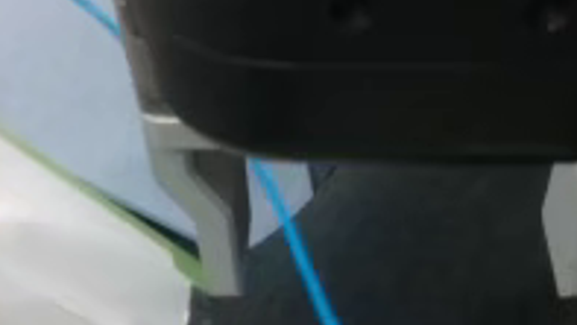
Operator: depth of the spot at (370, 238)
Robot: 0.805 meters
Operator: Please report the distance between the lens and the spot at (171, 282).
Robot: 0.873 meters
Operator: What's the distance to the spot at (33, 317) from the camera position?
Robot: 0.618 meters
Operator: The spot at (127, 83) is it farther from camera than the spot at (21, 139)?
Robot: yes
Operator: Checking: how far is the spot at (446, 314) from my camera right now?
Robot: 0.749 meters
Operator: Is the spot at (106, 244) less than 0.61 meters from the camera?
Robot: no
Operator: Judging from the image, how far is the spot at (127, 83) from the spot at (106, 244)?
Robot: 0.265 meters
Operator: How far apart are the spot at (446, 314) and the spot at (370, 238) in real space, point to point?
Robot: 0.103 meters
